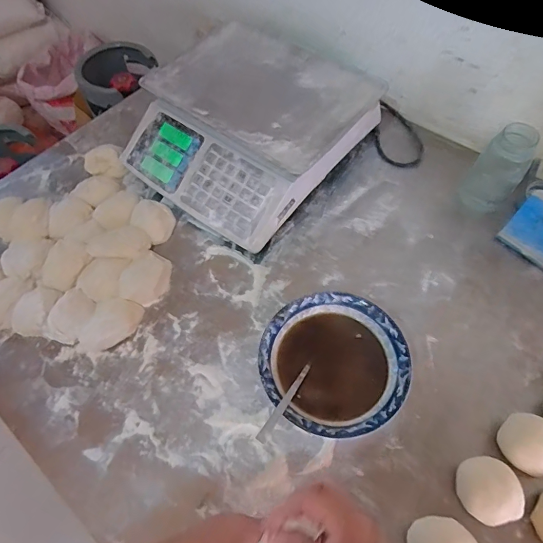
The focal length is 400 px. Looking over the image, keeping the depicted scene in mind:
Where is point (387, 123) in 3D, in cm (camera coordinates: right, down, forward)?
(21.9, -28.0, 75.4)

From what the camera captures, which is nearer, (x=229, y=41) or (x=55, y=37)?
(x=229, y=41)

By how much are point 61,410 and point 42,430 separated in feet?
0.097

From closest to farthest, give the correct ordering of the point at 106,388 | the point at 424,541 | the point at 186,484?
the point at 424,541 → the point at 186,484 → the point at 106,388

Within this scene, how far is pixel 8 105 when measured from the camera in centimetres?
112.9

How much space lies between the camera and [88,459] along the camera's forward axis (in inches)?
18.72

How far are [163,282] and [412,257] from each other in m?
0.376

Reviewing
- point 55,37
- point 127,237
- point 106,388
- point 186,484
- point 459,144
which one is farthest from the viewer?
point 55,37

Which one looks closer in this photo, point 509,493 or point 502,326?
point 509,493

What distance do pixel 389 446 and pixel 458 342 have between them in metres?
0.168

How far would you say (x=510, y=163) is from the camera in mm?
547

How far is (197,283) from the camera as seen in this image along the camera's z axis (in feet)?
1.977

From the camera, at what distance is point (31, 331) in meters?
0.558

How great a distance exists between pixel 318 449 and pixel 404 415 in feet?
0.372

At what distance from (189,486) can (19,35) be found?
1.554 meters

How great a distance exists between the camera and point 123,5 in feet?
4.655

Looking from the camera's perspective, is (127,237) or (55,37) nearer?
(127,237)

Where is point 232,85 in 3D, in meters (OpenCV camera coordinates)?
(-0.066, -0.314, 0.674)

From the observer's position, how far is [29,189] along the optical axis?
2.317 ft

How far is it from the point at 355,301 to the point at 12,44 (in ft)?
4.992

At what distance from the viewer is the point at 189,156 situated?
0.655m

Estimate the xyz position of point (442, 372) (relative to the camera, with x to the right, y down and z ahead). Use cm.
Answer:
(21.8, 12.9, 50.9)

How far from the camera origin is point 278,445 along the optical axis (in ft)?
1.568
